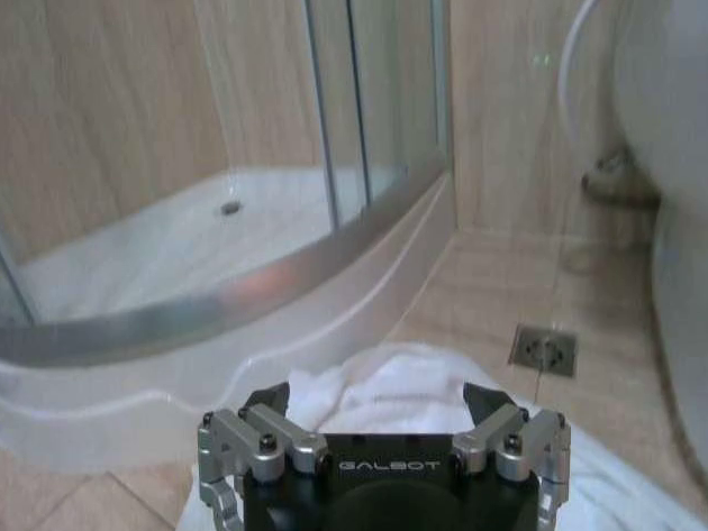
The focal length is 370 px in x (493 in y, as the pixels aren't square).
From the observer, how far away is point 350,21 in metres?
0.59

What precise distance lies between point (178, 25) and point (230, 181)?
402 millimetres

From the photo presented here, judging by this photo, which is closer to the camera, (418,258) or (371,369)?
(371,369)

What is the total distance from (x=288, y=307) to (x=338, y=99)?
27.2 cm

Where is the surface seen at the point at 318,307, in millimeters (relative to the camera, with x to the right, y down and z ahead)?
(-59, 52, 616)

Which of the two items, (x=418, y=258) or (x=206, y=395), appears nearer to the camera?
(x=206, y=395)

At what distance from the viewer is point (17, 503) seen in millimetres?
591

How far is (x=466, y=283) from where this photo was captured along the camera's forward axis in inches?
31.16

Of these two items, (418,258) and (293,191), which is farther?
(293,191)

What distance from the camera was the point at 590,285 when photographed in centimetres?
71.3

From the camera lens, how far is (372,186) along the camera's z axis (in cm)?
68.6

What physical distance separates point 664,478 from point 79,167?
131.4 cm

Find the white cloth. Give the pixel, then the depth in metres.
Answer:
(389, 386), 0.520 metres

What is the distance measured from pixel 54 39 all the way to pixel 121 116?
191mm

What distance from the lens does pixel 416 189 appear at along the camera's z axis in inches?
32.65

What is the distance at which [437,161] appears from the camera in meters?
0.92

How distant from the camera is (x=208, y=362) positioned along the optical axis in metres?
0.56

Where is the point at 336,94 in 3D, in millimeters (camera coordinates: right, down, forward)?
(-29, -213, 611)
